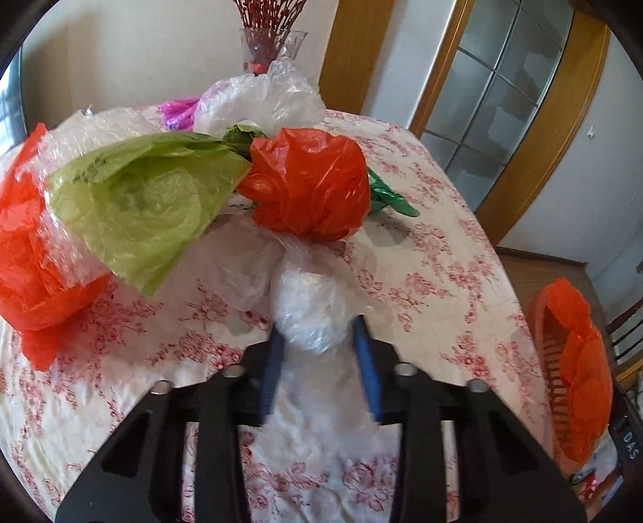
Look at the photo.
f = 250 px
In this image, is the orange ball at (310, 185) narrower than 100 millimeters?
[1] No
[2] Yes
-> 2
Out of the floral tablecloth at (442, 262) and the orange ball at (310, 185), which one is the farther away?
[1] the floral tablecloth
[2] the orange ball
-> 1
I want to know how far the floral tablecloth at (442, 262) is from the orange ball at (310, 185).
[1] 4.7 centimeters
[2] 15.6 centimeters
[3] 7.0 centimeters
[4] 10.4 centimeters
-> 2
